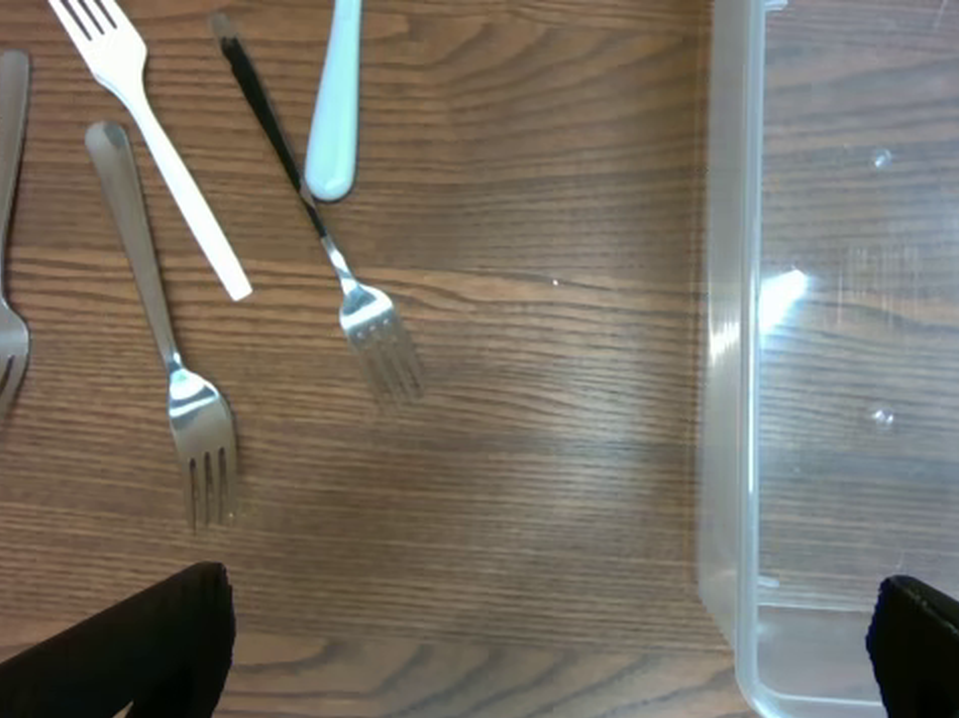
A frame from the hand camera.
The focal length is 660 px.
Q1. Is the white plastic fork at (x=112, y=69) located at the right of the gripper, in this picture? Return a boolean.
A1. False

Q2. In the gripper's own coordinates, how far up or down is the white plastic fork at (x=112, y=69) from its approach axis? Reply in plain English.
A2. Shift 0.063 m up to line up.

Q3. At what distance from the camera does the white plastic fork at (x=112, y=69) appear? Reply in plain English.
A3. Estimated at 0.296 m.

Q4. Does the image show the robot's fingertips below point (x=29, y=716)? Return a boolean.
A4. False.

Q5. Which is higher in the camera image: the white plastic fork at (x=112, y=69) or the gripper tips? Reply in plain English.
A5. In the camera image, the white plastic fork at (x=112, y=69) appears higher than the gripper tips.

